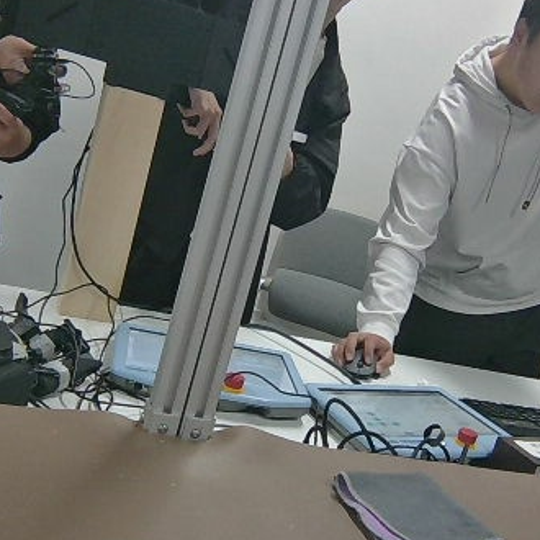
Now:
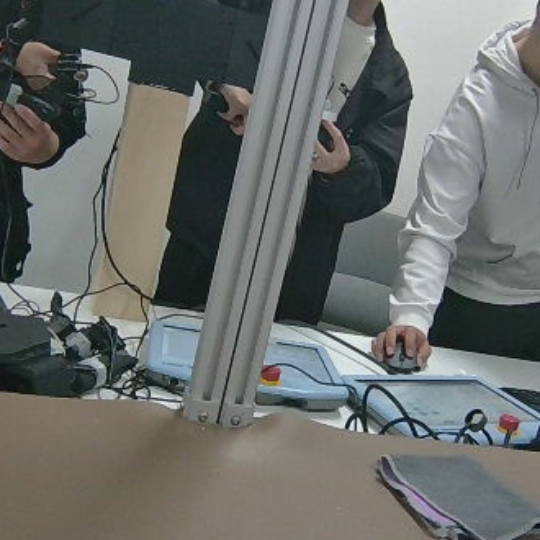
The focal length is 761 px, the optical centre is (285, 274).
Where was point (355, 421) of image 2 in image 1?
[315, 433]
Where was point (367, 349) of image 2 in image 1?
[328, 354]
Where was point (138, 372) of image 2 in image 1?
[101, 375]
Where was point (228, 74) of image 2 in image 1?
[203, 80]
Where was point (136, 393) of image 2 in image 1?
[99, 397]
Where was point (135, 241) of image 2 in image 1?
[104, 242]
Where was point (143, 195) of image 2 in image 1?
[114, 197]
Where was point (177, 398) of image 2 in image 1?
[140, 404]
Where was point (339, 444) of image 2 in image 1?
[297, 459]
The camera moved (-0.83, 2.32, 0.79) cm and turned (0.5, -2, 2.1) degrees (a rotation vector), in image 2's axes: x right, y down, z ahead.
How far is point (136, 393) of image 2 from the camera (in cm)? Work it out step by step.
Match in image 1: (99, 397)
Lens distortion: small
Corrected for the turn = (99, 397) rotated by (-0.5, 2, -2.1) degrees = (131, 409)
Parallax in y = 409 - 393 = 16 px
Pixels from centre = 409 - 274 = 135 px
Depth = (focal length * move down - pixels from centre * move ahead) / parallax = (761 * 2.32 - 135 * 0.79) / 16 = (1765.52 - 106.65) / 16 = 1658.87 / 16 = 103.7 cm
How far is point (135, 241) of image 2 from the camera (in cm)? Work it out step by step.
Match in image 1: (104, 242)
Lens distortion: small
Corrected for the turn = (104, 242) rotated by (-0.5, 2, -2.1) degrees = (131, 255)
Parallax in y = 255 - 241 = 14 px
Pixels from centre = 255 - 274 = -19 px
Depth = (focal length * move down - pixels from centre * move ahead) / parallax = (761 * 2.32 - (-19) * 0.79) / 14 = (1765.52 - (-15.01)) / 14 = 1780.53 / 14 = 127.2 cm
